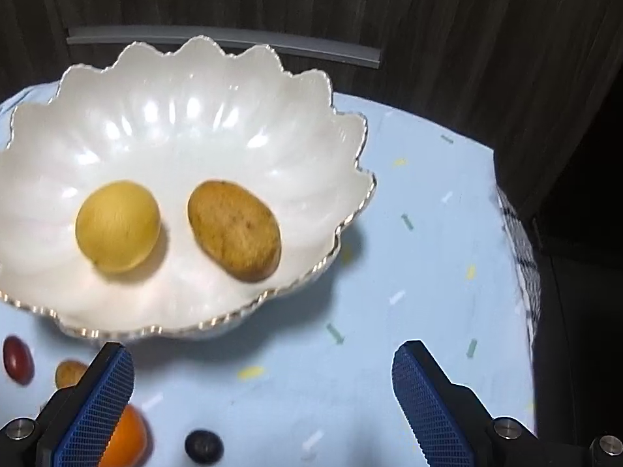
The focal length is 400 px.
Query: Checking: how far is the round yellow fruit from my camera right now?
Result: 23.0 centimetres
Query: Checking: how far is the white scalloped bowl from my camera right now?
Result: 35.1 centimetres
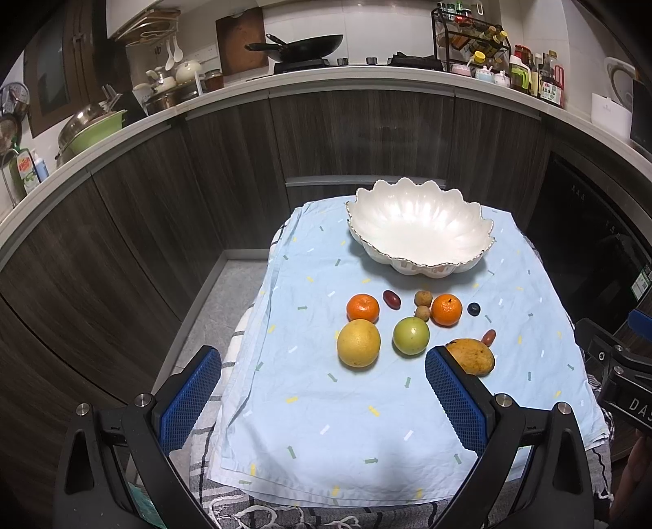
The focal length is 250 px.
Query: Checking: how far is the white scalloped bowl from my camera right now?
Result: 49.4 centimetres
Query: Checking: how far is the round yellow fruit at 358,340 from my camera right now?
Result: 28.1 centimetres
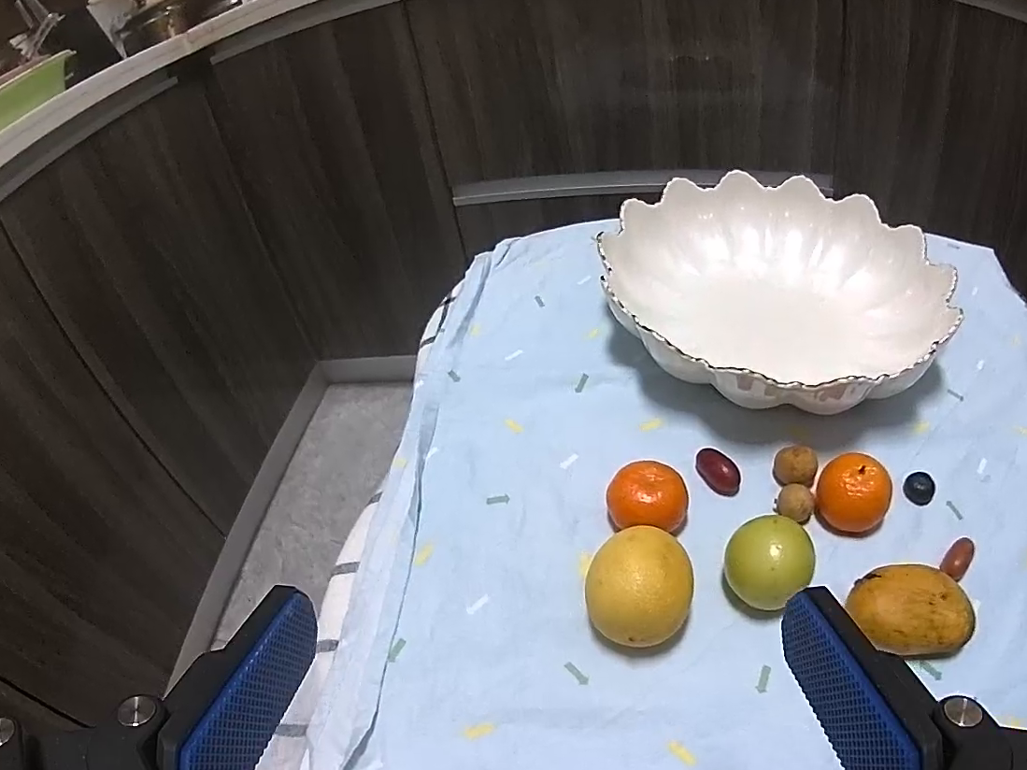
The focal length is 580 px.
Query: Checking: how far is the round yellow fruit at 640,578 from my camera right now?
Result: 25.4 centimetres
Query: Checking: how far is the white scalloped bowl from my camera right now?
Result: 45.7 centimetres
